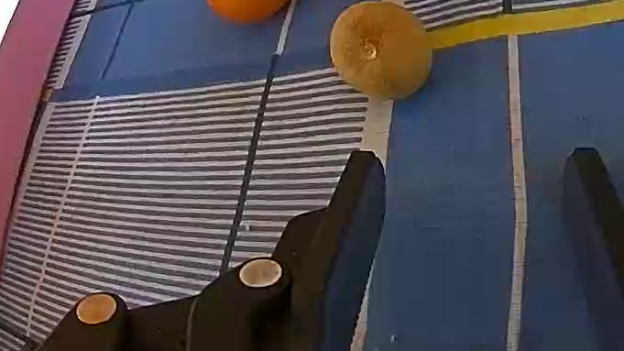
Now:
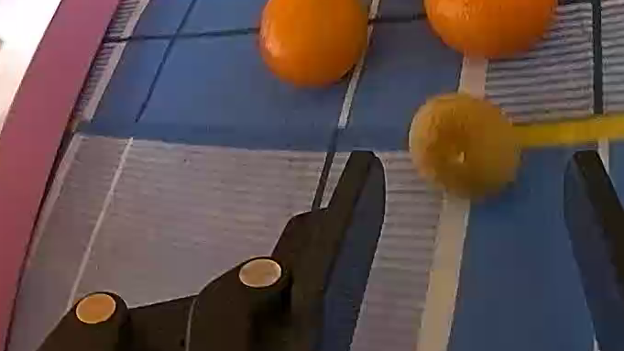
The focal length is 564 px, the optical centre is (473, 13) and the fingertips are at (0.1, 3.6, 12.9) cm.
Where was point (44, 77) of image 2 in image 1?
[15, 55]
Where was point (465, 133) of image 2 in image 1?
[376, 31]
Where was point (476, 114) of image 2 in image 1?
[386, 14]
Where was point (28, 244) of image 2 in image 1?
[10, 210]
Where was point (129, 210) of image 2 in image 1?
[97, 160]
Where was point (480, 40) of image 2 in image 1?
out of view
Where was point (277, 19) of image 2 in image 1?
out of view
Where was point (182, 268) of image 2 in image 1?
[145, 203]
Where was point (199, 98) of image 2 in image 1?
[155, 51]
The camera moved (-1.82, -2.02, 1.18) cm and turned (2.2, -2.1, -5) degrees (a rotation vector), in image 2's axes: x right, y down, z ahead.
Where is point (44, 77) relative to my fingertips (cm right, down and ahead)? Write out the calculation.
Same point in image 1: (15, 55)
Lens distortion: too large to triangulate
Depth by eye ≈ 18.8 cm
Right of the camera ≈ -18.3 cm
Down from the camera ≈ 2.7 cm
Offset = (right, down, depth) - fingertips = (-18.3, 2.7, 18.8) - (0.1, 3.6, 12.9) = (-18.4, -0.9, 5.9) cm
Between the fingers? no
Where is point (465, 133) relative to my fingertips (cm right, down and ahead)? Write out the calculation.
Same point in image 1: (376, 31)
Lens distortion: small
With the camera's turn undone = (376, 31) rotated by (-2.2, 2.1, 5) degrees = (395, 45)
Shift in y = 45 - 133 = -88 px
Pixels from centre = 45 - 13 = 32 px
Depth = (focal length · move down - pixels from centre · move ahead) / shift = (564 · (-2.02) - 32 · 1.18) / (-88) = (-1139.28 - 37.76) / (-88) = -1177.04 / (-88) = 13.4 cm
Right of the camera = (x - centre x) · depth / focal length = (465 - 473) · 13.4 / 564 = -0.2 cm
Down from the camera = (y - centre y) · depth / focal length = (133 - 13) · 13.4 / 564 = 2.9 cm
Offset = (right, down, depth) - fingertips = (-0.2, 2.9, 13.4) - (0.1, 3.6, 12.9) = (-0.3, -0.7, 0.5) cm
Between the fingers? maybe
